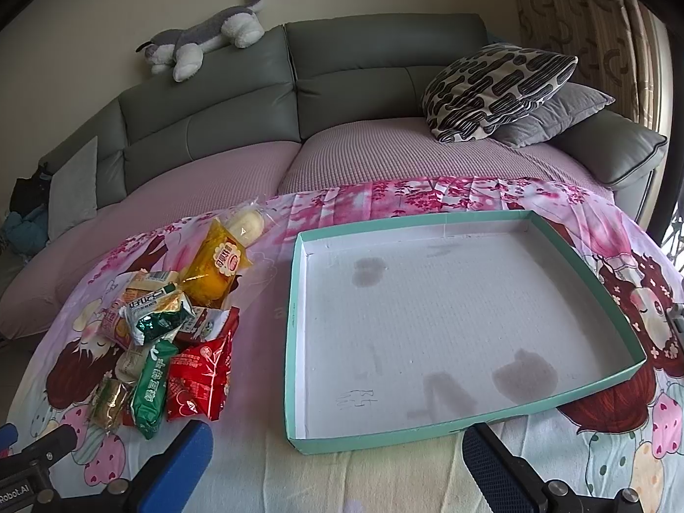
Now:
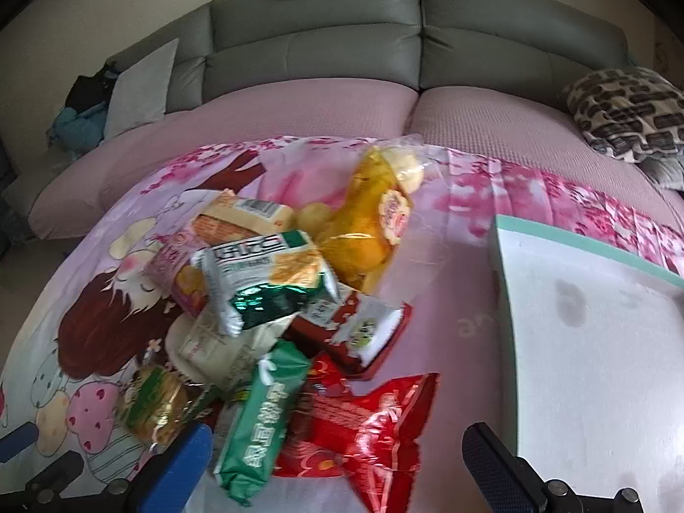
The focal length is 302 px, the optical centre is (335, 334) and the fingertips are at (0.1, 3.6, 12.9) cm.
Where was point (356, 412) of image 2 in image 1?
[187, 357]
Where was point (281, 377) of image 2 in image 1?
[162, 355]
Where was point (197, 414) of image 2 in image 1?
[130, 397]
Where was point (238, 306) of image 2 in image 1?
[141, 327]
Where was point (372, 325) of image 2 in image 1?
[211, 322]
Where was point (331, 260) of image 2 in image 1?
[190, 294]
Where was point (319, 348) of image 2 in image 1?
[188, 343]
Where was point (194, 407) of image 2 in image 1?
[129, 395]
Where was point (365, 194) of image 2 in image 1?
[205, 250]
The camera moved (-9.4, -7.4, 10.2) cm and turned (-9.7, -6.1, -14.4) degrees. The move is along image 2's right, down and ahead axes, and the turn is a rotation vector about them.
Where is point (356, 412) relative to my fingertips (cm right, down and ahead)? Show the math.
Same point in image 1: (187, 357)
Lens distortion: small
With the camera's turn undone = (187, 357) rotated by (9.7, 6.1, 14.4) degrees = (229, 274)
Parallax in y = 274 - 412 = -138 px
Pixels from centre = 274 - 334 = -60 px
Depth = (focal length * move down - pixels from centre * move ahead) / parallax = (302 * (-7.4) - (-60) * 10.2) / (-138) = (-2234.8 - (-612)) / (-138) = -1622.8 / (-138) = 11.8 cm
Right of the camera = (x - centre x) * depth / focal length = (356 - 335) * 11.8 / 302 = 0.8 cm
Down from the camera = (y - centre y) * depth / focal length = (412 - 334) * 11.8 / 302 = 3.0 cm
Offset = (right, down, depth) - fingertips = (0.8, 3.0, 11.8) - (0.1, 3.6, 12.9) = (0.7, -0.6, -1.1) cm
Would the fingertips close on that exact spot? yes
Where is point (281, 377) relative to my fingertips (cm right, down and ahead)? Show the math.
Same point in image 1: (162, 355)
Lens distortion: large, but it has little effect on this depth
With the camera's turn undone = (162, 355) rotated by (9.7, 6.1, 14.4) degrees = (207, 266)
Parallax in y = 266 - 377 = -111 px
Pixels from centre = 266 - 334 = -68 px
Depth = (focal length * move down - pixels from centre * move ahead) / parallax = (302 * (-7.4) - (-68) * 10.2) / (-111) = (-2234.8 - (-693.6)) / (-111) = -1541.2 / (-111) = 13.9 cm
Right of the camera = (x - centre x) * depth / focal length = (281 - 335) * 13.9 / 302 = -2.5 cm
Down from the camera = (y - centre y) * depth / focal length = (377 - 334) * 13.9 / 302 = 2.0 cm
Offset = (right, down, depth) - fingertips = (-2.5, 2.0, 13.9) - (0.1, 3.6, 12.9) = (-2.6, -1.6, 1.0) cm
Would the fingertips close on that exact spot? maybe
